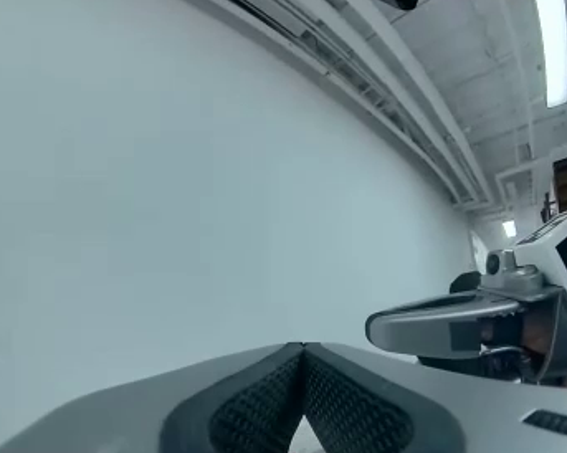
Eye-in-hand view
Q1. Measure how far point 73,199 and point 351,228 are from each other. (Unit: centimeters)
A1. 112.6 cm

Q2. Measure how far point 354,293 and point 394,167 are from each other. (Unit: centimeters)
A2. 114.6 cm

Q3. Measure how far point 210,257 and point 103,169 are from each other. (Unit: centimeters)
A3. 39.4 cm

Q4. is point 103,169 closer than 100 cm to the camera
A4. yes

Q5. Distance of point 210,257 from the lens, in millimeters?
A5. 739 mm

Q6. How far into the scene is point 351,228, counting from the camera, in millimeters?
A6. 1232 mm

